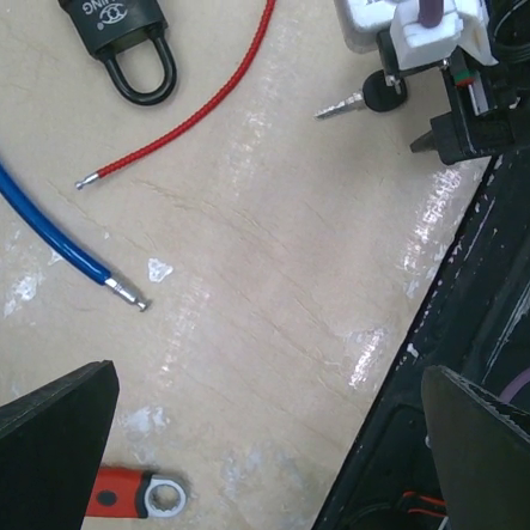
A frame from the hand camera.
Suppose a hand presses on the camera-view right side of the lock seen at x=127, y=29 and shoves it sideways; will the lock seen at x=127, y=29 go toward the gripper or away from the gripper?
Away from the gripper

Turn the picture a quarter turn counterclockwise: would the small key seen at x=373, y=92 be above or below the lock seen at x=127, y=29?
Above

